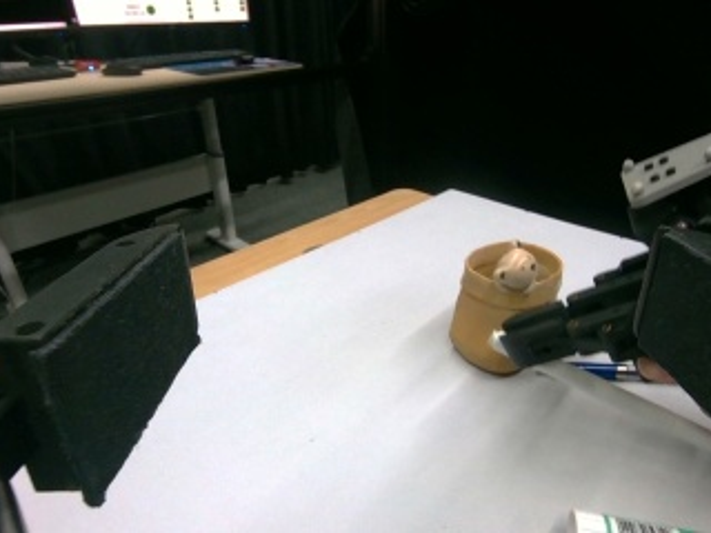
**Question:** i need the depth for the spot at pixel x=589, y=503
In mm, please. Roughly is fine.
**Answer:** 269mm

**Question:** Is distance camera to the spot at pixel x=703, y=161 smaller than 100mm?
**Answer:** nope

**Question:** does the spot at pixel x=325, y=214 sit further than 1000mm away from the lens
**Answer:** yep

**Question:** The spot at pixel x=301, y=249 or the spot at pixel x=603, y=161: which one is farther away from the camera?
**Answer:** the spot at pixel x=603, y=161

**Question:** How far is the spot at pixel x=603, y=161 to the spot at pixel x=245, y=178? In mm, please. Roughly is fine.
**Answer:** 1988mm

